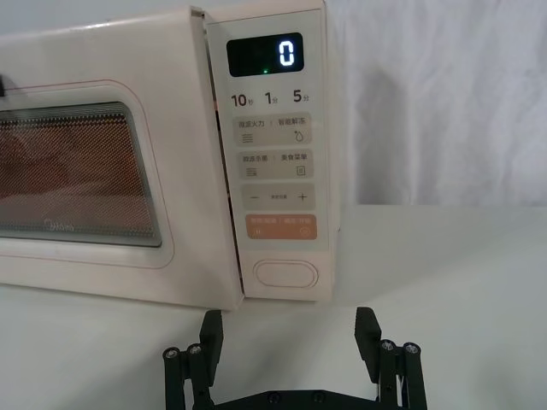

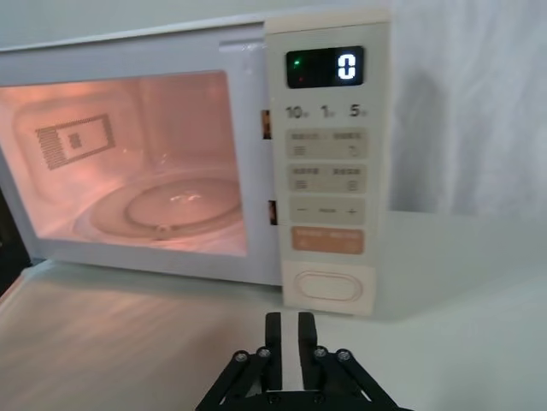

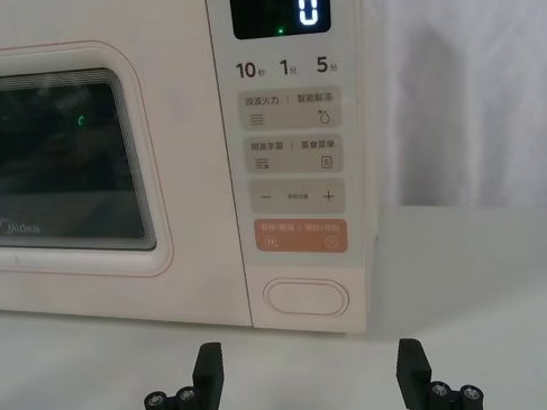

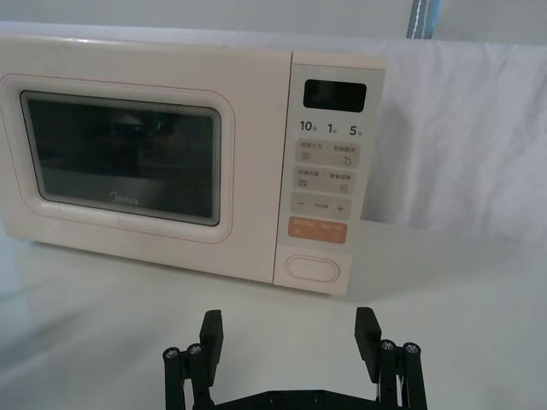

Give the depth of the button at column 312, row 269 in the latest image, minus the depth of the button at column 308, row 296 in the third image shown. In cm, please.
6.3 centimetres
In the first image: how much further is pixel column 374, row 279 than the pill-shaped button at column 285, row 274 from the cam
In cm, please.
5.1 centimetres
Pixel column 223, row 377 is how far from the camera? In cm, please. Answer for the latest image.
27.5 centimetres
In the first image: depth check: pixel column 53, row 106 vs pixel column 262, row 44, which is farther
pixel column 53, row 106
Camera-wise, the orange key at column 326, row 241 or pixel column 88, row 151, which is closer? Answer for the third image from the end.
the orange key at column 326, row 241
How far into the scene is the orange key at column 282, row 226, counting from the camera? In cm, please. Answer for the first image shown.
27.6 centimetres
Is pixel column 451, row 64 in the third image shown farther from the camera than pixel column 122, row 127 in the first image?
yes
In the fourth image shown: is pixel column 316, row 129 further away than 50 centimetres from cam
no
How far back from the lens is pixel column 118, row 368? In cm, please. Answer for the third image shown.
31.1 centimetres
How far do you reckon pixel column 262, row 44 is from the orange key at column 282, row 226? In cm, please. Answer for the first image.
13.6 centimetres
